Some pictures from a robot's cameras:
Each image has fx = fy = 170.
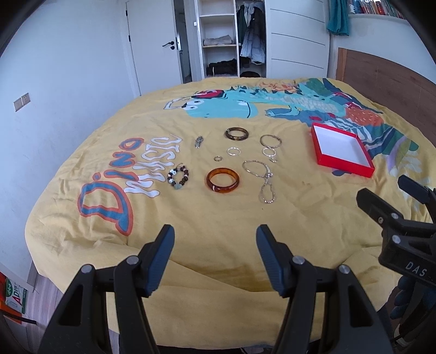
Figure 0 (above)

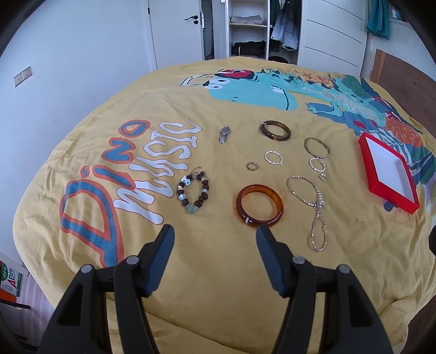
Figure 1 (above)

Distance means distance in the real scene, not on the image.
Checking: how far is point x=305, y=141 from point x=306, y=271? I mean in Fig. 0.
52.5 cm
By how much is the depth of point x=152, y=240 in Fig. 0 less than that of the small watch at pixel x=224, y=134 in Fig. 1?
9.4 cm
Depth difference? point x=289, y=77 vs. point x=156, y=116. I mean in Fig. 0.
68.1 cm
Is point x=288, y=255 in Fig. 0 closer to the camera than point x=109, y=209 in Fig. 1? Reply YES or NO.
YES
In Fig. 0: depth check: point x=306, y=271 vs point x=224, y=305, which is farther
Point x=224, y=305
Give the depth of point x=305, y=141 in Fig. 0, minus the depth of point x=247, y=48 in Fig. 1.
-73.3 cm
